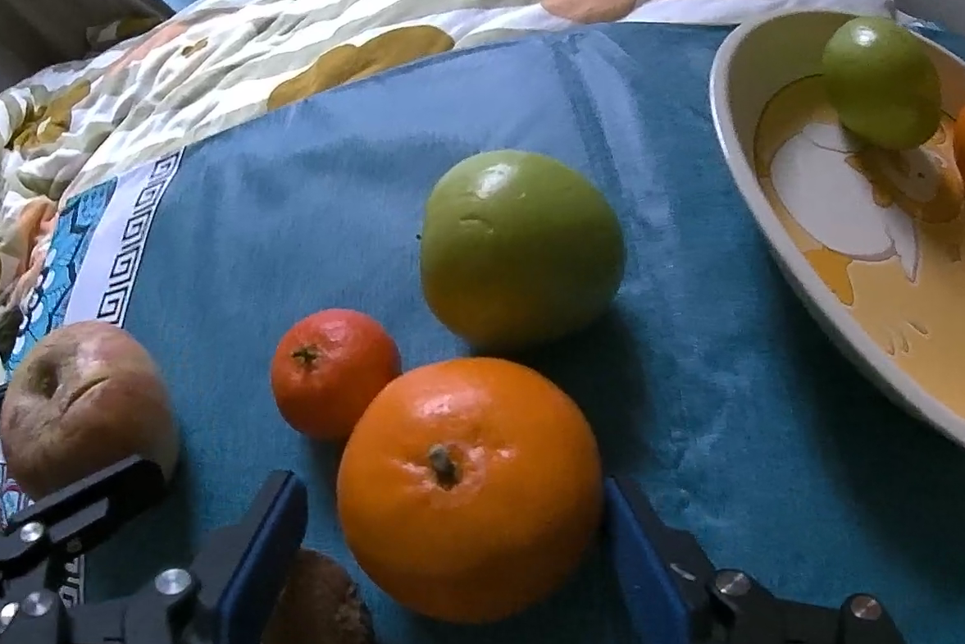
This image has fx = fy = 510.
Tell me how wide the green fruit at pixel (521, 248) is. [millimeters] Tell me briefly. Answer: Best guess: 52 mm.
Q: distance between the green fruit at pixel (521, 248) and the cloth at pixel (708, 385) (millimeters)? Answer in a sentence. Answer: They're about 66 mm apart.
